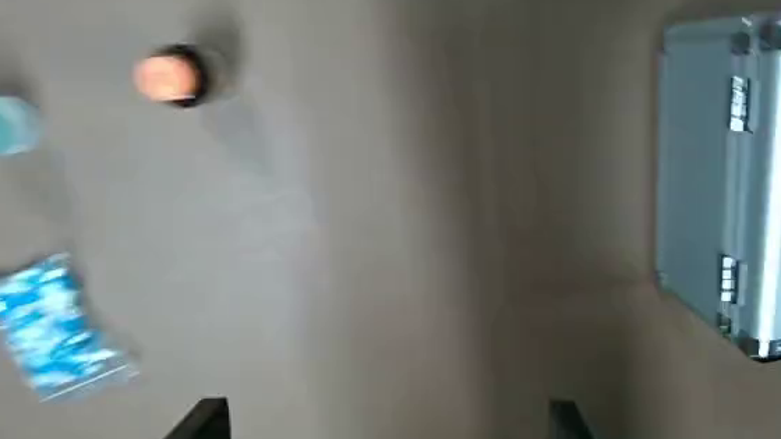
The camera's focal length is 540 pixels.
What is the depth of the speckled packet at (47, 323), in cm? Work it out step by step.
True span ~ 13.2 cm
Edge pixels: (16, 270), (87, 390)
Apparent span = sqrt((87 - 16)**2 + (390 - 270)**2) = 139 px
Depth = focal length * true span / apparent span = 540 * 13.2 / 139 = 51.3 cm
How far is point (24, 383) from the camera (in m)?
0.52
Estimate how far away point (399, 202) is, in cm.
49.6
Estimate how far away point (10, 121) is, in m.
0.42
